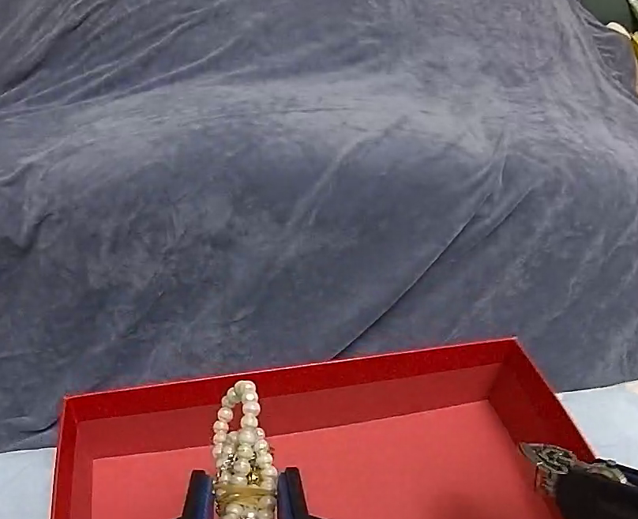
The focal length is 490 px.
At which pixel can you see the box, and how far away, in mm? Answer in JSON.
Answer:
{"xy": [516, 381], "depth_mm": 254}

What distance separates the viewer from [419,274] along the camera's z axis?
0.719 m

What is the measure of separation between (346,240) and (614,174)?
1.817 ft

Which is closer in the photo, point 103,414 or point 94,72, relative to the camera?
point 103,414

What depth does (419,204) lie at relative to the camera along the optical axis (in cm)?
69.6

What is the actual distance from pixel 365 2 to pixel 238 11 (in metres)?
0.275

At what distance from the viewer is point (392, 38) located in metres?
0.991

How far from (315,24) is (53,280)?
0.720m

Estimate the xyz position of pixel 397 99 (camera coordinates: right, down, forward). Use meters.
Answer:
(0.146, -0.294, 0.850)

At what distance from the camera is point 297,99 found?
790mm

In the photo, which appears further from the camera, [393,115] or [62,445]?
[393,115]

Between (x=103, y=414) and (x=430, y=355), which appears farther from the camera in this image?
(x=430, y=355)

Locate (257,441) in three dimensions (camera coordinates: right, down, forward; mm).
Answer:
(-17, 50, 127)

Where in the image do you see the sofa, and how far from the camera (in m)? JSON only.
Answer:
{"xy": [246, 152], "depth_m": 0.646}

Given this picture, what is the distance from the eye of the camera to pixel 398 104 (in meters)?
0.821

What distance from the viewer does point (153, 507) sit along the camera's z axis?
199mm

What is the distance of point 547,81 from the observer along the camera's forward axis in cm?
102.8

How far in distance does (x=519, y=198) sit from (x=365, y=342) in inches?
13.45

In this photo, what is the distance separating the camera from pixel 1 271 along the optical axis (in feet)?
1.919
